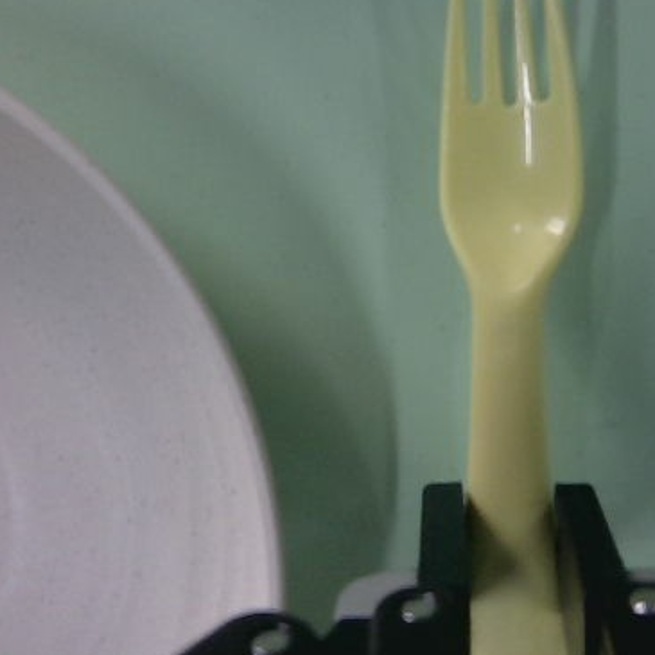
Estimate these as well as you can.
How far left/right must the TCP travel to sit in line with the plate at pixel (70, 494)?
Left 3.5 inches
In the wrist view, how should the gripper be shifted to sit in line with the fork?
Left 0.0 inches, then up 2.9 inches
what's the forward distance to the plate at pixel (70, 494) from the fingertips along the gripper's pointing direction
0.4 inches
